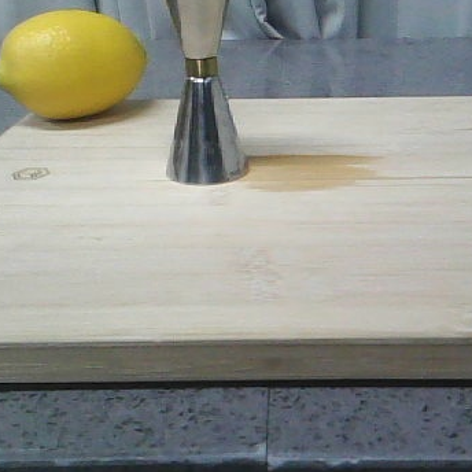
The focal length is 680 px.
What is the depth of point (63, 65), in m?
0.377
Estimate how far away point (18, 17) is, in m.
0.750
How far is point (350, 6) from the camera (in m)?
0.737
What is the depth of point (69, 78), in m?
0.378
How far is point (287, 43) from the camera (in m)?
0.773
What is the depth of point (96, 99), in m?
0.391
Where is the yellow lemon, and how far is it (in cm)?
(61, 65), 37.7 cm
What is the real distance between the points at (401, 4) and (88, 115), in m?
0.496
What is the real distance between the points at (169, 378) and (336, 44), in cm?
60.7
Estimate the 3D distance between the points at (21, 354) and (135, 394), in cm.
3.6
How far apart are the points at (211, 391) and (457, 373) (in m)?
0.076
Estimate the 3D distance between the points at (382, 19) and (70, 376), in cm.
66.1
